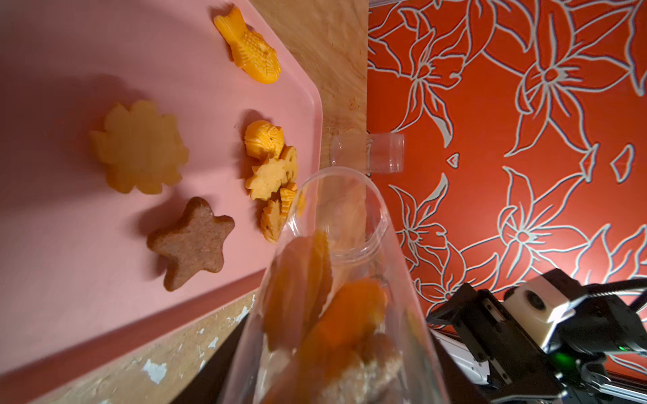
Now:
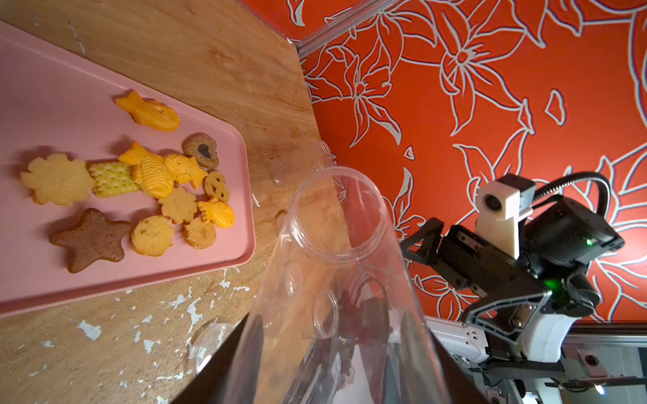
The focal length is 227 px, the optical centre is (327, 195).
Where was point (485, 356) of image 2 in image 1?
[484, 381]
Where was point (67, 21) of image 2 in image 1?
out of view
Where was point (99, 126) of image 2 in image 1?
[190, 57]
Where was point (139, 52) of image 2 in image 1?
out of view
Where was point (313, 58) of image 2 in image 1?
[380, 13]
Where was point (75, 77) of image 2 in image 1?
out of view
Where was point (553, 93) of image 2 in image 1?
[627, 147]
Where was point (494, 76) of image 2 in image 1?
[575, 108]
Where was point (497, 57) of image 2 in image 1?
[588, 89]
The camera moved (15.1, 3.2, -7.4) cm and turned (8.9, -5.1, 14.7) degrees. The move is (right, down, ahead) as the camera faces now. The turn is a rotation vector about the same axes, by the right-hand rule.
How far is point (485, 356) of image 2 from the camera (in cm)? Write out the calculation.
In image 1: (484, 381)
Lens distortion: small, but non-square pixels can throw off triangulation
Estimated depth: about 48.8 cm
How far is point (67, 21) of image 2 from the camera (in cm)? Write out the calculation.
In image 1: out of view, so can't triangulate
Estimated depth: about 23.7 cm
